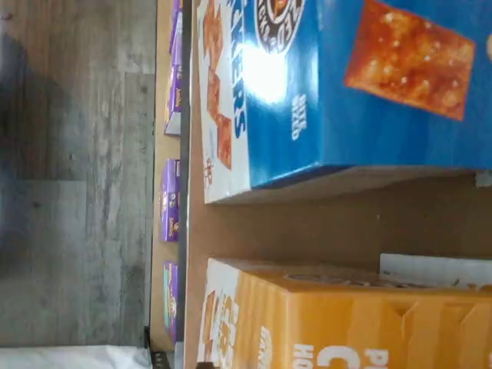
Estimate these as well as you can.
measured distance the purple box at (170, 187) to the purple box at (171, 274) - 166 mm
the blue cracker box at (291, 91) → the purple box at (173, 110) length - 670 mm
